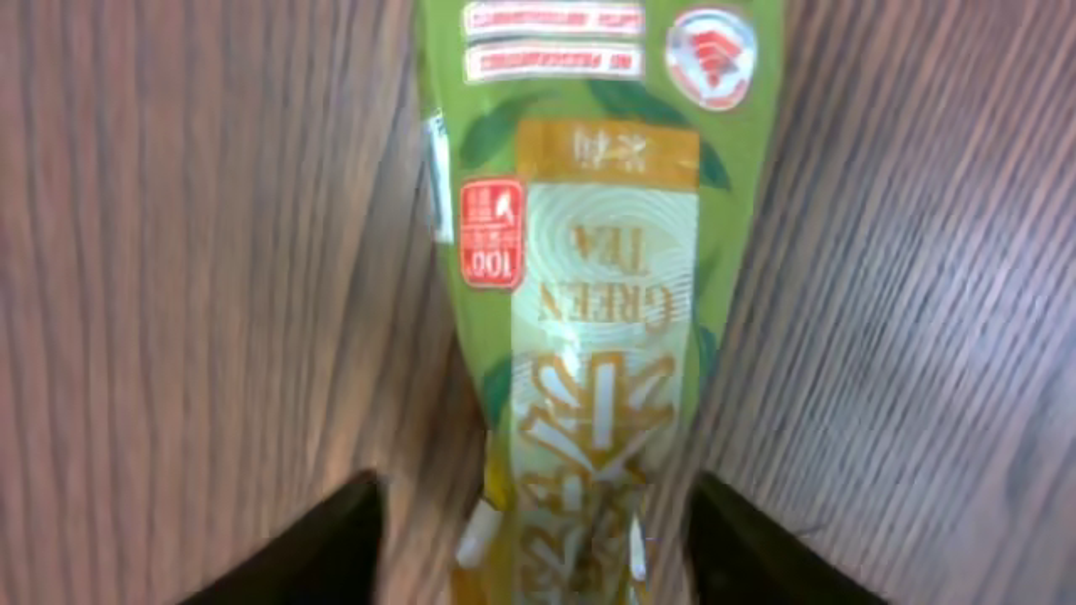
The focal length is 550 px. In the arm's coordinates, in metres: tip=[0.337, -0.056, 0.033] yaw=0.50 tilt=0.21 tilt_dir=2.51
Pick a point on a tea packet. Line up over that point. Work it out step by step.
Tea packet: at (579, 336)
Where the gripper would land: (531, 500)
Gap right in the image ≈ 0.007 m
Gap up in the image ≈ 0.034 m
Image right, in the arm's axes = (cos(yaw), sin(yaw)) = (cos(0.50), sin(0.50)) = (0.878, 0.479)
Image up, in the arm's axes = (-sin(yaw), cos(yaw)) = (-0.479, 0.878)
Move = gap right × image right + gap up × image up = 0.007 × (0.878, 0.479) + 0.034 × (-0.479, 0.878) = (-0.010, 0.033) m
Target = tip + move = (0.337, -0.056) + (-0.010, 0.033) = (0.327, -0.023) m
Length of the move = √((-0.010)² + 0.033²) = 0.034 m
Lined up before the move (within 0.02 m)? 0.034 ≥ 0.02, so no
